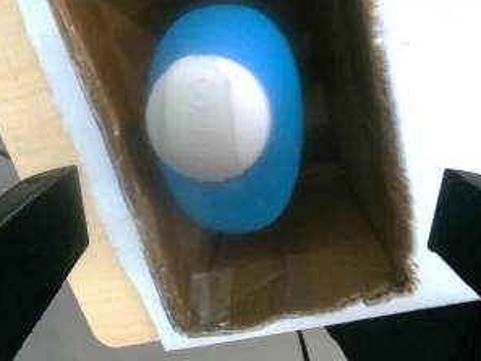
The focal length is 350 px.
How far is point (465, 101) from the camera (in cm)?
25.3
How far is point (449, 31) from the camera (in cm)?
24.3
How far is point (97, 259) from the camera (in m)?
0.358
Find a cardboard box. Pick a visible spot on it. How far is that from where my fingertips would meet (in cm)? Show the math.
Where the fingertips would meet: at (254, 187), depth ≈ 11.2 cm
Cardboard box: at (327, 259), depth ≈ 15.7 cm
Ahead = object depth - fingertip depth = 15.7 - 11.2 = 4.5 cm
Right of the fingertips ≈ 3.7 cm
Down from the fingertips ≈ 3.5 cm
Distance = √(ahead² + right² + down²) = √(4.5² + 3.7² + 3.5²) = 6.8 cm
